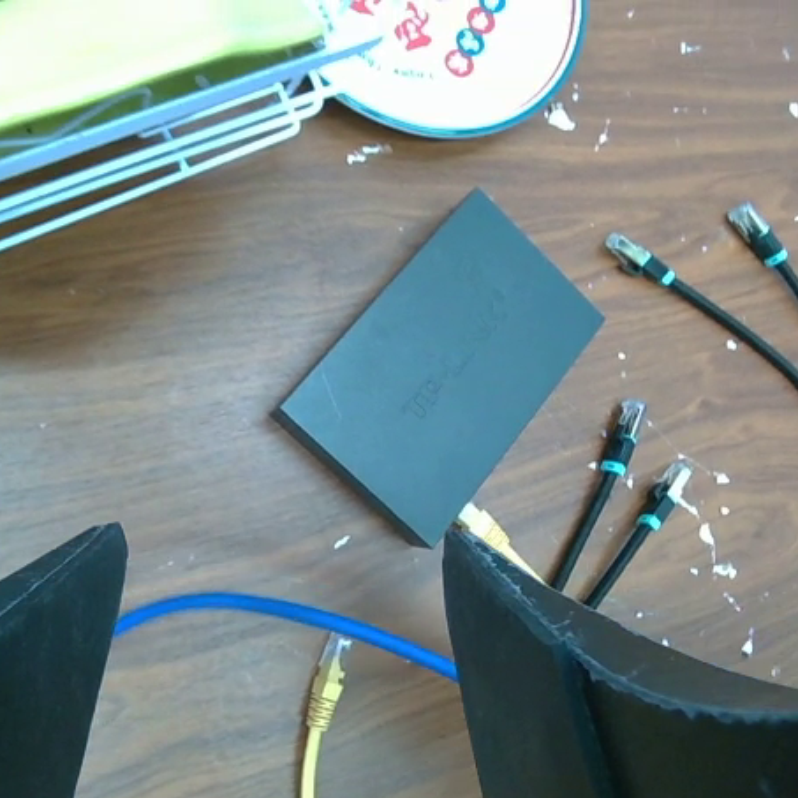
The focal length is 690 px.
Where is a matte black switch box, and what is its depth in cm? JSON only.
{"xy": [432, 386], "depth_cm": 33.4}
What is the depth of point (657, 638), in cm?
38.0
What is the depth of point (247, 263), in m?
0.342
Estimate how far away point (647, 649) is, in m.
0.084
